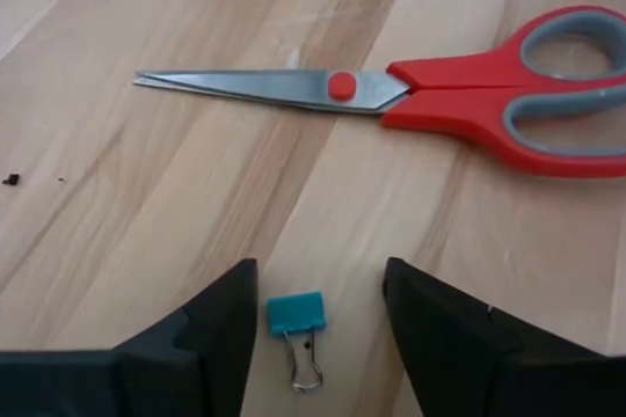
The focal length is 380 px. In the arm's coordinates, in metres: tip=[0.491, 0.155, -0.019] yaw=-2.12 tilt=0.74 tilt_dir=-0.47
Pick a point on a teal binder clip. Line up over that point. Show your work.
Teal binder clip: pixel (296, 315)
Going straight down, the gripper lands at: (319, 274)
Gap right in the image ≈ -0.007 m
Gap up in the image ≈ -0.012 m
Image right, in the arm's axes = (cos(yaw), sin(yaw)) = (cos(-2.12), sin(-2.12)) = (-0.522, -0.853)
Image up, in the arm's axes = (-sin(yaw), cos(yaw)) = (0.853, -0.522)
Move = gap right * image right + gap up * image up = -0.007 * (-0.522, -0.853) + (-0.012) * (0.853, -0.522) = (-0.007, 0.012) m
Target = tip + move = (0.491, 0.155) + (-0.007, 0.012) = (0.484, 0.167) m
Distance to move = sqrt((-0.007)^2 + 0.012^2) = 0.014 m
Lined up already (within 0.02 m)? 0.014 < 0.02, so yes
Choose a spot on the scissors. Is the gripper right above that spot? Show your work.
Scissors: pixel (467, 93)
Going straight down, the gripper lands at: (319, 274)
Gap right in the image ≈ 0.048 m
Gap up in the image ≈ 0.054 m
Image right, in the arm's axes = (cos(yaw), sin(yaw)) = (cos(-2.12), sin(-2.12)) = (-0.522, -0.853)
Image up, in the arm's axes = (-sin(yaw), cos(yaw)) = (0.853, -0.522)
Move = gap right * image right + gap up * image up = 0.048 * (-0.522, -0.853) + 0.054 * (0.853, -0.522) = (0.021, -0.069) m
Target = tip + move = (0.491, 0.155) + (0.021, -0.069) = (0.512, 0.086) m
Distance to move = sqrt(0.021^2 + (-0.069)^2) = 0.072 m
Lined up (within 0.02 m)? 0.072 >= 0.02, so no
